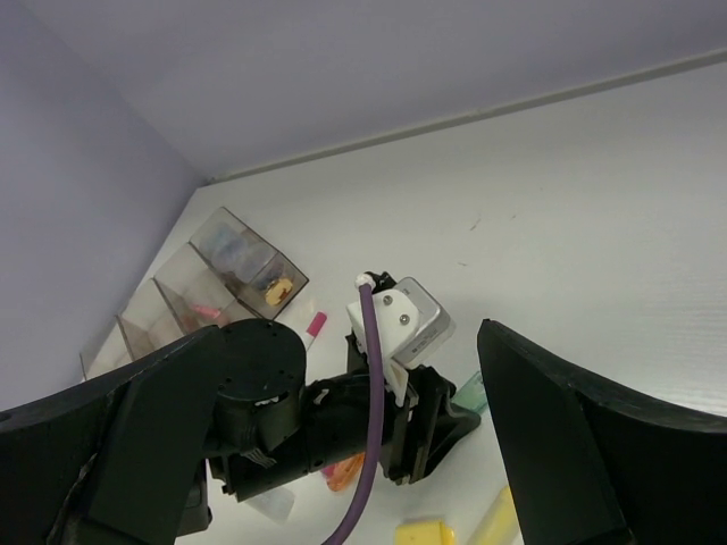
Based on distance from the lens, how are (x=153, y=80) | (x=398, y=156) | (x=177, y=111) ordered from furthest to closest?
(x=177, y=111) → (x=153, y=80) → (x=398, y=156)

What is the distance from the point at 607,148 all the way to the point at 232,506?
545 mm

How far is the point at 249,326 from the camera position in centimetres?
25.1

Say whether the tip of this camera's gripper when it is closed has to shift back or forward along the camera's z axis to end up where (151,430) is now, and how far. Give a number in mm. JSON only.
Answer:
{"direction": "back", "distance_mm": 50}

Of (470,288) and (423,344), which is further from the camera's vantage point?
(470,288)

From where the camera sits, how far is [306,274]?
609 mm

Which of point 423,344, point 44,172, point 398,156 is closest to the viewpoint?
point 423,344

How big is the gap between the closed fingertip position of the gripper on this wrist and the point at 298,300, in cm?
44.4

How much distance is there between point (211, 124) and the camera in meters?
0.843

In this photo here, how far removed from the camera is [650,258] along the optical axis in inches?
15.19

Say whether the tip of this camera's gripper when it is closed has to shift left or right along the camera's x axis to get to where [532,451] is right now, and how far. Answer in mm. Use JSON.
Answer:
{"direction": "right", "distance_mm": 43}

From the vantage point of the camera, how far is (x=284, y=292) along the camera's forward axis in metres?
0.572

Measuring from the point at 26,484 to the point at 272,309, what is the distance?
522 millimetres

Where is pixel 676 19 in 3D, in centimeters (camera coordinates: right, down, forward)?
(34.2, -28.2, 48.9)

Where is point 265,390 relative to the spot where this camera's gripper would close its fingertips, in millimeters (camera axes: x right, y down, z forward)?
(-45, 38, 77)

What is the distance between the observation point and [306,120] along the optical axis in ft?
2.528

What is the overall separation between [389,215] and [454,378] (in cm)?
25.5

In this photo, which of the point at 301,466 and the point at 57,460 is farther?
the point at 301,466

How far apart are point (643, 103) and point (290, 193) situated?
1.672ft

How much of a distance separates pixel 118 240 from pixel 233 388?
29.05 inches

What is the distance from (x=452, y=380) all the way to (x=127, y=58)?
2.496 feet

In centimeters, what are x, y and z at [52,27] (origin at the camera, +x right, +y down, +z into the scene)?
(-52.6, -41.7, 74.7)

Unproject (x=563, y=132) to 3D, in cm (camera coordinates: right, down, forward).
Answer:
(23.1, -16.8, 52.0)

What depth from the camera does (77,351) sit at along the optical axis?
765 mm

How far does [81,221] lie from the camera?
2.559 ft

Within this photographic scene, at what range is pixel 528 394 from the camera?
103mm
